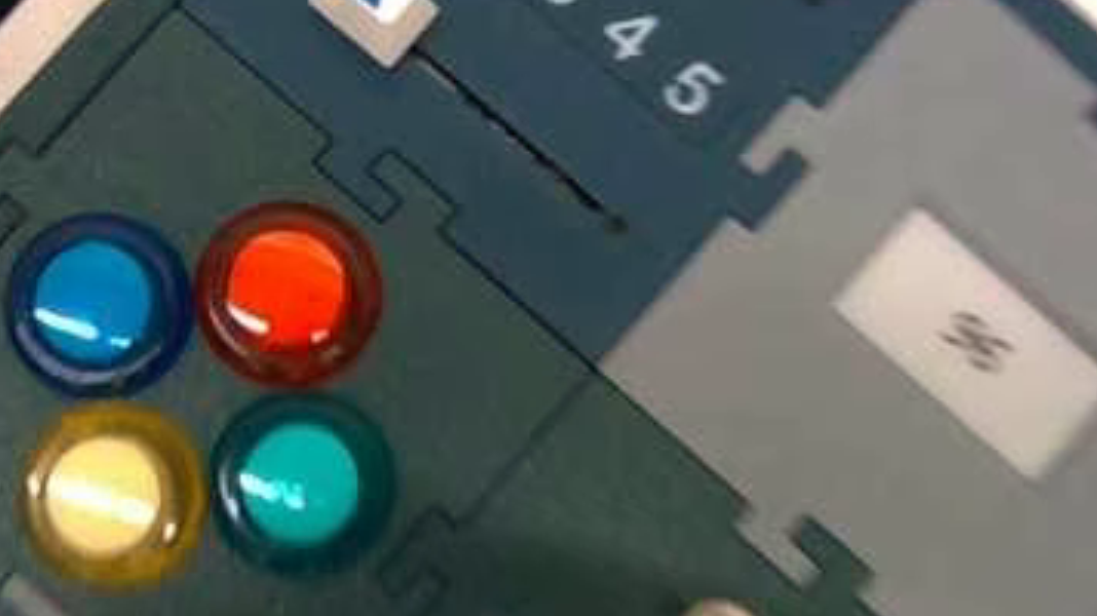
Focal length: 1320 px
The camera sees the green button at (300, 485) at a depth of 22 centimetres.
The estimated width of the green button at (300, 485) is 3 centimetres.
